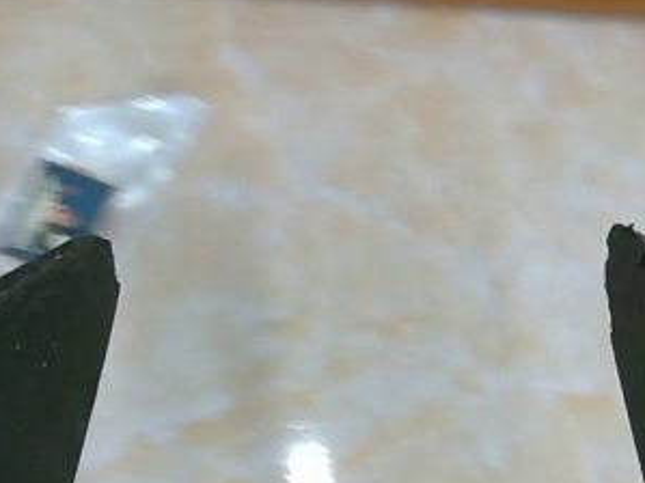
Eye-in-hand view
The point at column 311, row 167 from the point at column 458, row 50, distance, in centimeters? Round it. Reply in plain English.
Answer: Straight-line distance, the point at column 311, row 167 to the point at column 458, row 50: 10 centimeters.
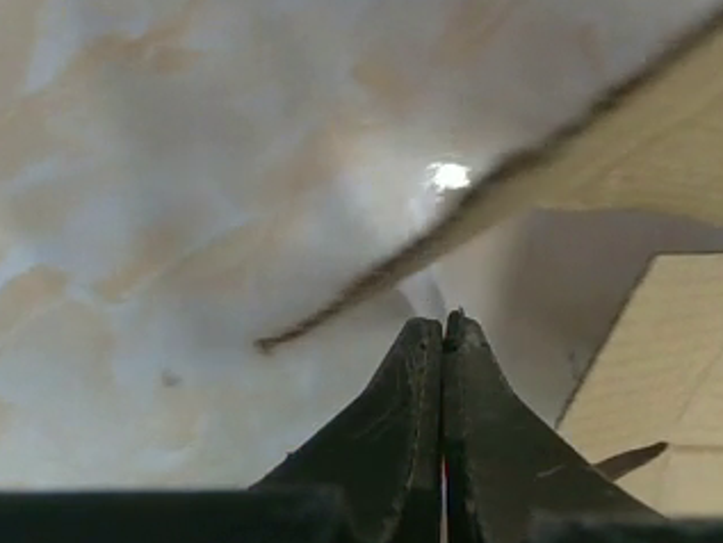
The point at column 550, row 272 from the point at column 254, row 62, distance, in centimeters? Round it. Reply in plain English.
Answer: Straight-line distance, the point at column 550, row 272 to the point at column 254, row 62: 7 centimeters.
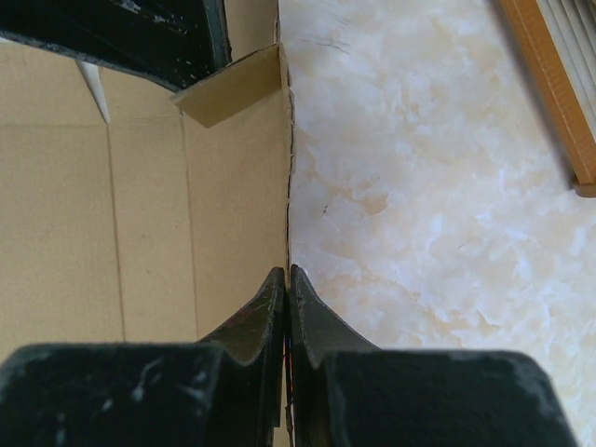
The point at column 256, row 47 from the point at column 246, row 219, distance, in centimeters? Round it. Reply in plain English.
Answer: Straight-line distance, the point at column 256, row 47 to the point at column 246, row 219: 11 centimeters.
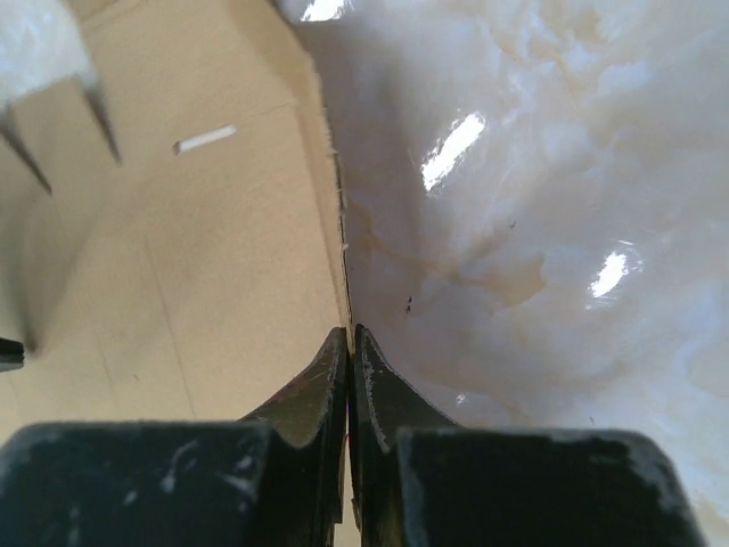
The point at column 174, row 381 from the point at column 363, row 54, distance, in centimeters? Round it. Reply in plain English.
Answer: Straight-line distance, the point at column 174, row 381 to the point at column 363, row 54: 17 centimeters.
